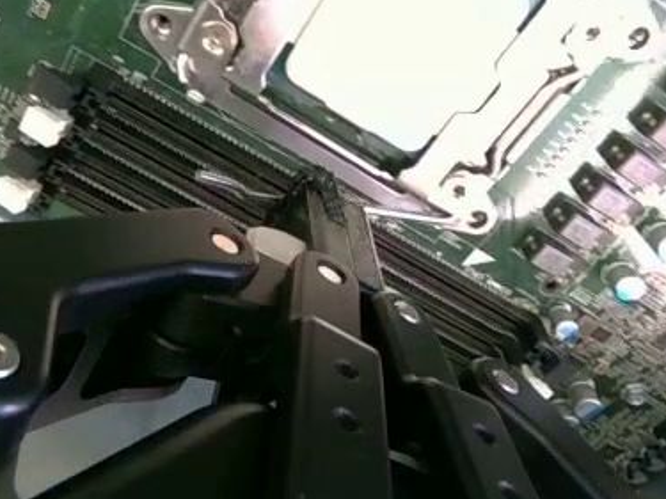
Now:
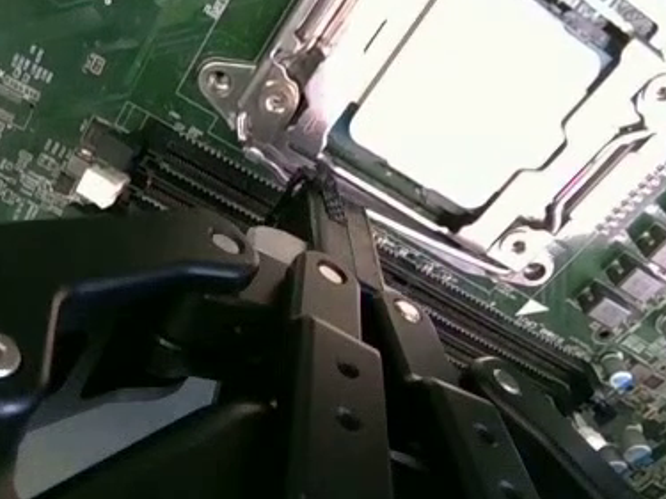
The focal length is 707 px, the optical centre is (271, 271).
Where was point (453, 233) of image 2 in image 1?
[395, 178]
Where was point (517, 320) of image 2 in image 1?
[464, 271]
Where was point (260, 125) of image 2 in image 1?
[200, 67]
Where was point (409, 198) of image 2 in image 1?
[351, 143]
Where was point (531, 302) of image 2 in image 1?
[477, 252]
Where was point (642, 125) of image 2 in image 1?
[574, 67]
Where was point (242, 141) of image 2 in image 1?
[183, 84]
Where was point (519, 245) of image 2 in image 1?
[459, 190]
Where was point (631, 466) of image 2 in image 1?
[583, 422]
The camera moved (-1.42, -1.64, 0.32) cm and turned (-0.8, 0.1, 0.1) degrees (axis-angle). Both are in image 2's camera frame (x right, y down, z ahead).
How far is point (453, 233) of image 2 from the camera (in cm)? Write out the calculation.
In image 1: (395, 178)
Lens distortion: small
Without the rotation = (395, 178) rotated by (0.8, -0.1, -0.1) degrees = (394, 168)
Shift in y = 168 − 233 = -65 px
Pixels from centre = 168 − 271 = -103 px
Depth = (focal length × move down − pixels from centre × move ahead) ÷ shift = (707 × (-1.64) − (-103) × 0.32) ÷ (-65) = (-1159.48 − (-32.96)) ÷ (-65) = -1126.52 ÷ (-65) = 17.3 cm
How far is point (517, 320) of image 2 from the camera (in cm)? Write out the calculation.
In image 1: (464, 271)
Lens distortion: small
Without the rotation = (464, 271) rotated by (0.8, -0.1, -0.1) degrees = (463, 261)
Shift in y = 261 − 320 = -59 px
Pixels from centre = 261 − 271 = -10 px
Depth = (focal length × move down − pixels from centre × move ahead) ÷ shift = (707 × (-1.64) − (-10) × 0.32) ÷ (-59) = (-1159.48 − (-3.2)) ÷ (-59) = -1156.28 ÷ (-59) = 19.6 cm
